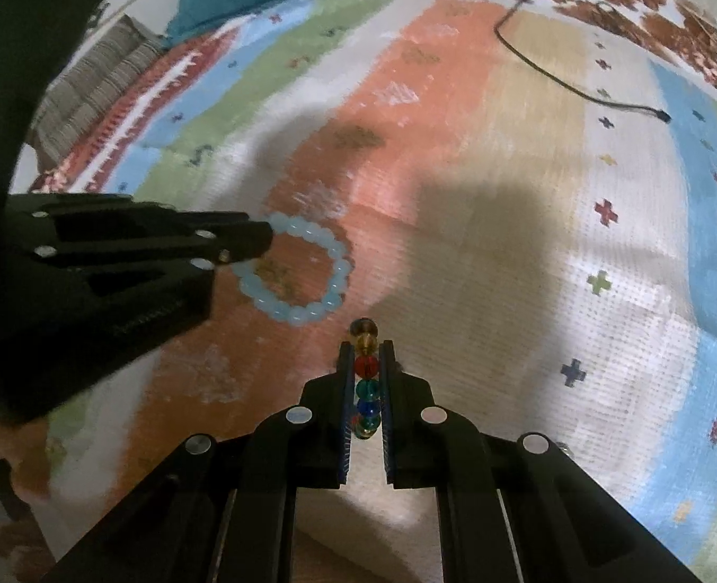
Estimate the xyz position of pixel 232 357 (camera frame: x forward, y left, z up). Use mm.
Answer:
(183, 76, -40)

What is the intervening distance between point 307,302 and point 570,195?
0.609 ft

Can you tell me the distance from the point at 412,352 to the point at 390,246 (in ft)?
0.215

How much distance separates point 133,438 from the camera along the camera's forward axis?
0.170 metres

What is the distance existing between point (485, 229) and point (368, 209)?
0.076 metres

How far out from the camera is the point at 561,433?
136 millimetres

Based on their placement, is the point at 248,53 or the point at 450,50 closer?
the point at 450,50

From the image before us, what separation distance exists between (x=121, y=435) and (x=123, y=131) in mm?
434

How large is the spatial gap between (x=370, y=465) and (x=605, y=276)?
0.173 metres

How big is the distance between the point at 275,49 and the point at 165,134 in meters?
0.178

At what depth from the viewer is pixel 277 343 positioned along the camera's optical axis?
0.185m

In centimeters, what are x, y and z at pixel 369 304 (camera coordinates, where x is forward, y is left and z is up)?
(18.5, -0.6, -0.7)

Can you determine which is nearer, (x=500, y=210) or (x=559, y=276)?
(x=559, y=276)

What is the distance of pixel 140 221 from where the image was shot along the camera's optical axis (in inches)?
4.46

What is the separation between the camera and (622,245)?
15.7cm

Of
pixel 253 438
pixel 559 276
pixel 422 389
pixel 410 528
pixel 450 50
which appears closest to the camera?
pixel 253 438

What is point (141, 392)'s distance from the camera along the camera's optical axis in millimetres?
183

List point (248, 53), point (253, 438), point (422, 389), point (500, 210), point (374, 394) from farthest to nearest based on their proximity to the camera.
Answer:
point (248, 53)
point (500, 210)
point (374, 394)
point (422, 389)
point (253, 438)

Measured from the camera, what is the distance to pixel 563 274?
163mm

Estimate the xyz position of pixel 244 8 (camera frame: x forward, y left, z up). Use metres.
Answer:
(0.409, 0.224, 0.524)

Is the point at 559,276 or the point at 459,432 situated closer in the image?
the point at 459,432

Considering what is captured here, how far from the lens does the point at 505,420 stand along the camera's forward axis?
14.8 centimetres

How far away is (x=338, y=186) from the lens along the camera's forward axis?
0.218 metres
